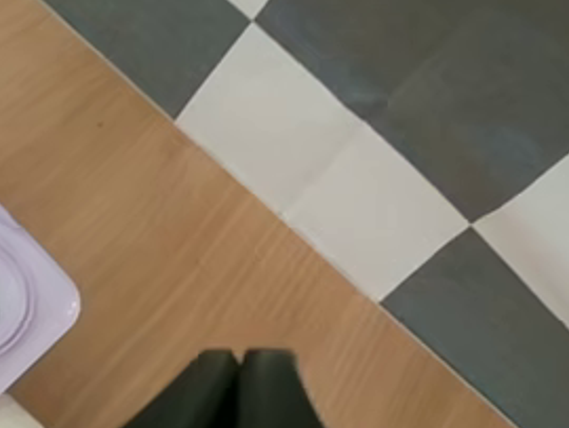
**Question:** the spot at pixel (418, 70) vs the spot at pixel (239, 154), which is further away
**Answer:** I think the spot at pixel (239, 154).

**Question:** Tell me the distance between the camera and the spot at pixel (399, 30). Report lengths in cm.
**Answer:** Approximately 36.3 cm.

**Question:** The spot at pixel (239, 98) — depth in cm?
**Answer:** 43.8 cm, roughly.

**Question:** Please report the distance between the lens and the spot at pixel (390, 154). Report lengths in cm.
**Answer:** 41.7 cm, roughly.

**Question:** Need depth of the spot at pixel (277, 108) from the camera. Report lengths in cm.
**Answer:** Roughly 43.3 cm.

